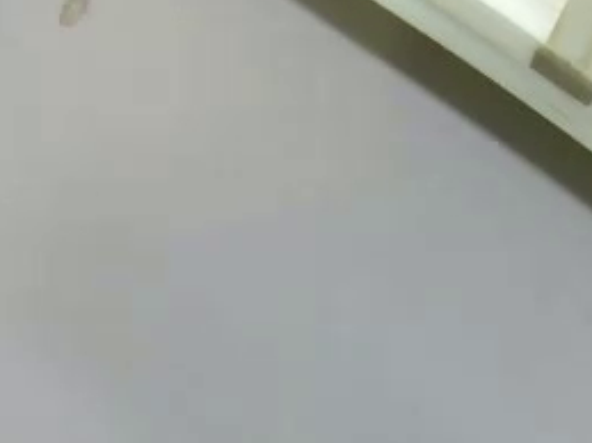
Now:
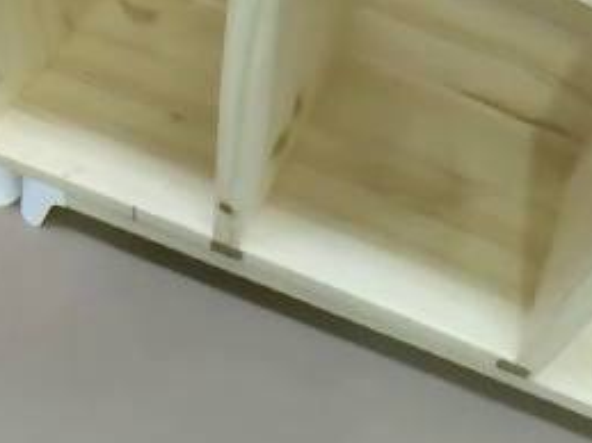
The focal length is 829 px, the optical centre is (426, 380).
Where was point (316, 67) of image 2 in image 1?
out of view
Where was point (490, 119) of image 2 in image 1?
out of view
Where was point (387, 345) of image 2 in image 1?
out of view
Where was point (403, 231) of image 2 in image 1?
out of view
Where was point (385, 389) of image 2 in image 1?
out of view
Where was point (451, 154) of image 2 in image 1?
out of view
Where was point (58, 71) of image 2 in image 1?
out of view
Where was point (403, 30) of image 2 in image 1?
out of view
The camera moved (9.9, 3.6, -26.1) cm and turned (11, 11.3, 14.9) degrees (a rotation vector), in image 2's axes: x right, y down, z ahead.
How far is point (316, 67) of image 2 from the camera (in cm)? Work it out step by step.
Same point in image 1: out of view, so can't triangulate
Depth ≈ 47.6 cm
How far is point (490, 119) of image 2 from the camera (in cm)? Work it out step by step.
Same point in image 1: out of view, so can't triangulate
Depth ≈ 56.5 cm
